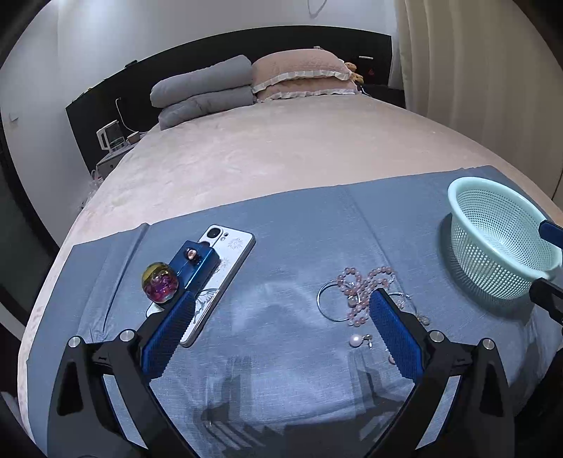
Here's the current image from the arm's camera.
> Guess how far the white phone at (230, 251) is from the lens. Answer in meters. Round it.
It's 0.26 meters away.
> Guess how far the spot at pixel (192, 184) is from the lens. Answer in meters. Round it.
It's 0.43 meters away.
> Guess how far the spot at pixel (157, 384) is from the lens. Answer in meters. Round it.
It's 0.15 meters away.
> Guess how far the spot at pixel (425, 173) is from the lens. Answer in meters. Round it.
It's 0.36 meters away.
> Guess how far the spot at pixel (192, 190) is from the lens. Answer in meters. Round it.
It's 0.40 meters away.
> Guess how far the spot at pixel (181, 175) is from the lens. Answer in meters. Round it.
It's 0.47 meters away.
